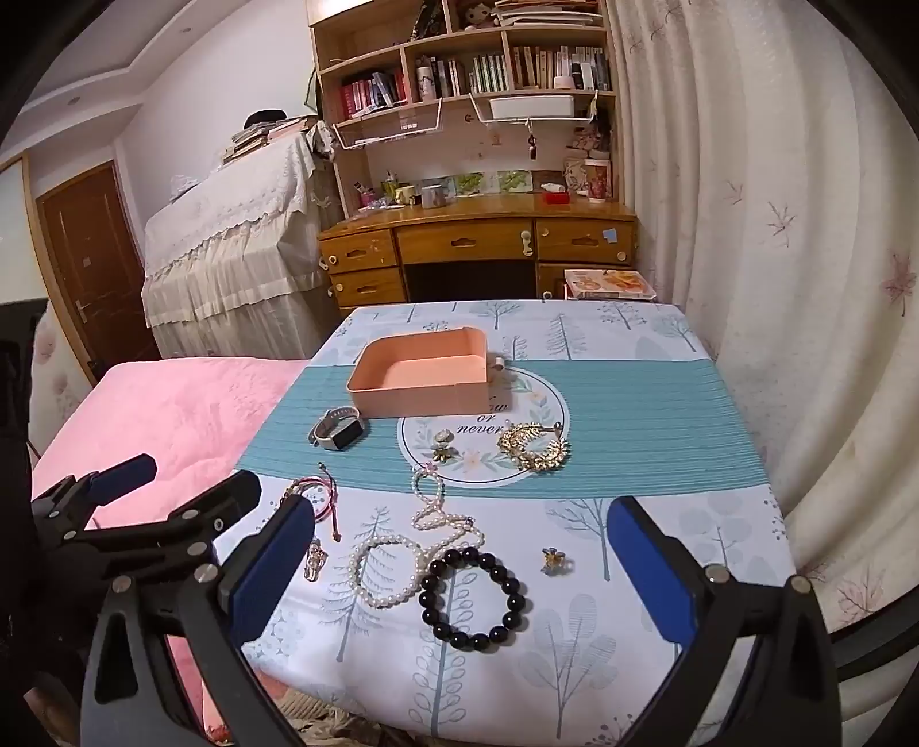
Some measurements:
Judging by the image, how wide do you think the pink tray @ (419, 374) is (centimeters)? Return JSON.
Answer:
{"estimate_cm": 18.6}
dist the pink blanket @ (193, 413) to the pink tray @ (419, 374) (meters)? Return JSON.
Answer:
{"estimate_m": 0.699}
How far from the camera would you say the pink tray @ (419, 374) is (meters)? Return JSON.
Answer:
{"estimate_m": 0.499}
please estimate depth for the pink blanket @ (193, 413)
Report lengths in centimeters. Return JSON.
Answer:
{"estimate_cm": 73.5}
